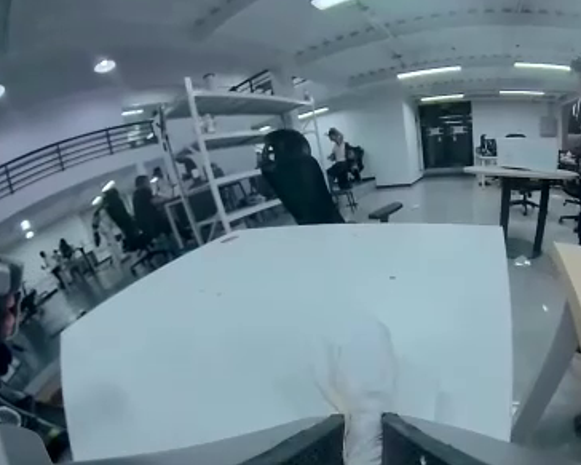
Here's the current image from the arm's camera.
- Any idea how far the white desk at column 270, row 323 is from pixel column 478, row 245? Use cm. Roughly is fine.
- roughly 32 centimeters
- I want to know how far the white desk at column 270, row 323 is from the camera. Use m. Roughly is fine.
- The camera is 0.26 meters from the white desk at column 270, row 323.
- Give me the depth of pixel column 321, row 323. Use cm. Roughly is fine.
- It's roughly 23 centimeters from the lens.
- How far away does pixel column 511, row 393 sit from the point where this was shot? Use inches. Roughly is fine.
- Roughly 3 inches from the viewpoint.
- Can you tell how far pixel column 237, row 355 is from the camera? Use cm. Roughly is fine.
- It's about 22 centimeters away.
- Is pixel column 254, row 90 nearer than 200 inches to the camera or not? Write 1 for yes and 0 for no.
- 0
